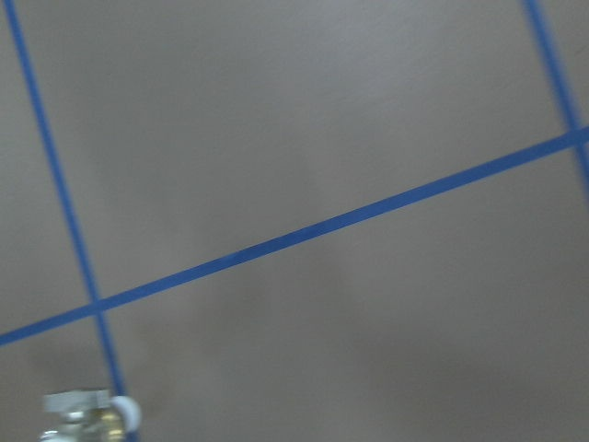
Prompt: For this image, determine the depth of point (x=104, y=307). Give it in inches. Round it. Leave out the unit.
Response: 14

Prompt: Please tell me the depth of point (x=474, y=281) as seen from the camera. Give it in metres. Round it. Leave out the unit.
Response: 0.32

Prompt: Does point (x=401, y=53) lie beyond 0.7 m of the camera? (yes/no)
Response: no

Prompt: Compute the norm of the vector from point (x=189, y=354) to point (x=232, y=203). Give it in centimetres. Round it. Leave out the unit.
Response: 13

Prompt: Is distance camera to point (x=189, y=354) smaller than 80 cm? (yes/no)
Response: yes

